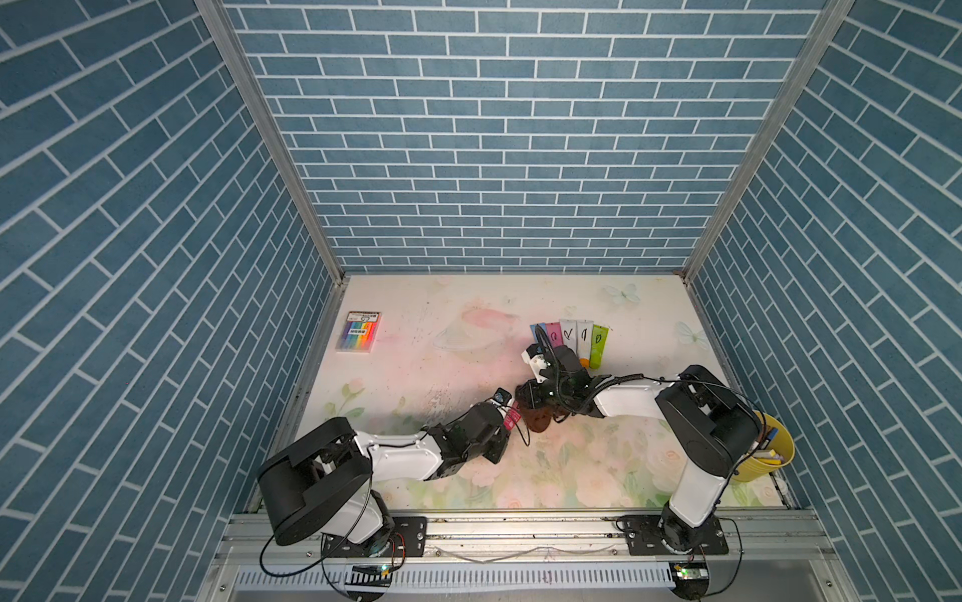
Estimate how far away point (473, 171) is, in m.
0.984
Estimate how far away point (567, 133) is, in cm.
90.7
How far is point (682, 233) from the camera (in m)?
1.150
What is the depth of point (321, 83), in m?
0.820
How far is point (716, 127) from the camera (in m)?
0.901
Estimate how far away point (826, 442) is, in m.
0.757
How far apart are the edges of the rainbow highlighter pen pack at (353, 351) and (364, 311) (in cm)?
12.7
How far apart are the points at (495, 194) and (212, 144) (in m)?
0.636
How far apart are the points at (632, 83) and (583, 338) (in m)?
0.633
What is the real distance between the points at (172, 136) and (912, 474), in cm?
136.0
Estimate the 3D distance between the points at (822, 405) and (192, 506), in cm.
124.7
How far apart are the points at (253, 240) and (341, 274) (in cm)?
40.6
